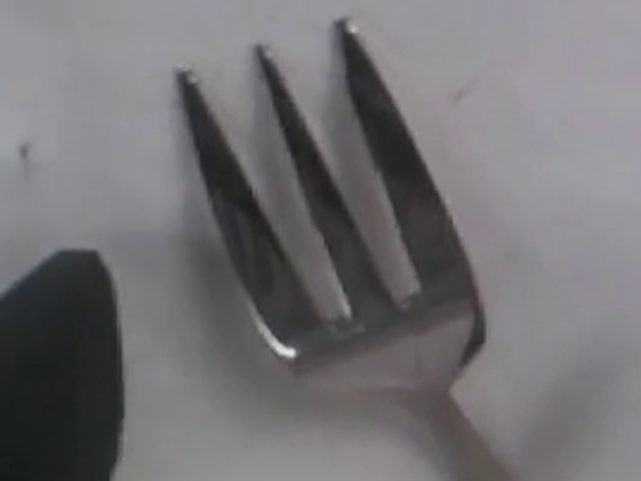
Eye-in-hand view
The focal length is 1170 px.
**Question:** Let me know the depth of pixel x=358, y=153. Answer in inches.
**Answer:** 5.2 inches

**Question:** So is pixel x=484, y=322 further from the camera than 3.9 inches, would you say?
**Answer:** yep

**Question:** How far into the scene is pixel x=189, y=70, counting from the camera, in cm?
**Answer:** 12.1 centimeters

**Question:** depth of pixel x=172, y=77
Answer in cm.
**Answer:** 12.2 centimeters

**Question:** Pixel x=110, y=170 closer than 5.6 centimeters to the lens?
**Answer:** nope

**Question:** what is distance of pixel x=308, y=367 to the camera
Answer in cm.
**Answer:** 14.1 centimeters

